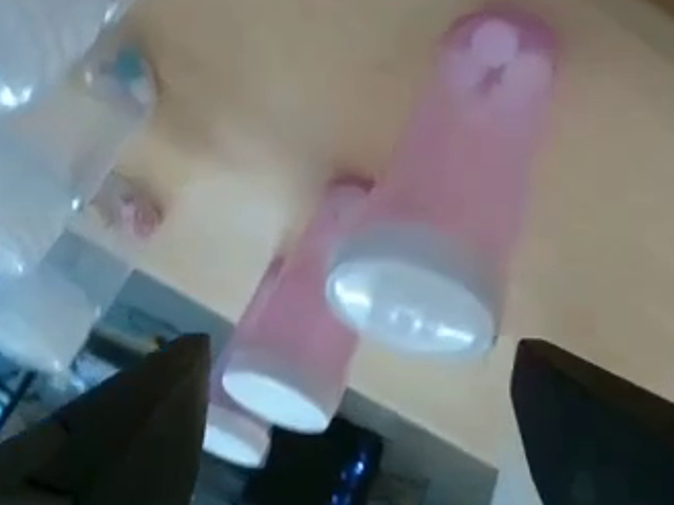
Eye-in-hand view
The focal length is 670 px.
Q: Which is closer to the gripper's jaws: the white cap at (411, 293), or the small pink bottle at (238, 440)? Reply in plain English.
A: Comparing the white cap at (411, 293) with the small pink bottle at (238, 440), the fingertips are nearer to the white cap.
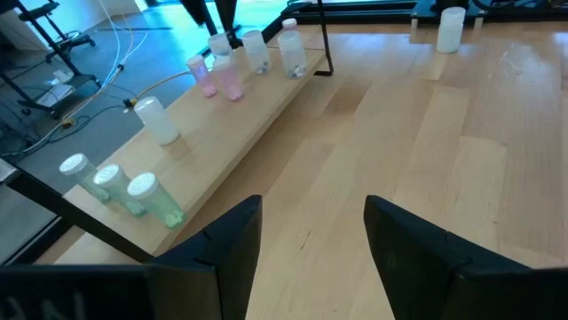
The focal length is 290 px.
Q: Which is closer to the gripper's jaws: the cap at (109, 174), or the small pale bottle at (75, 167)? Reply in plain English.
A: Comparing the cap at (109, 174) with the small pale bottle at (75, 167), the fingertips are nearer to the cap.
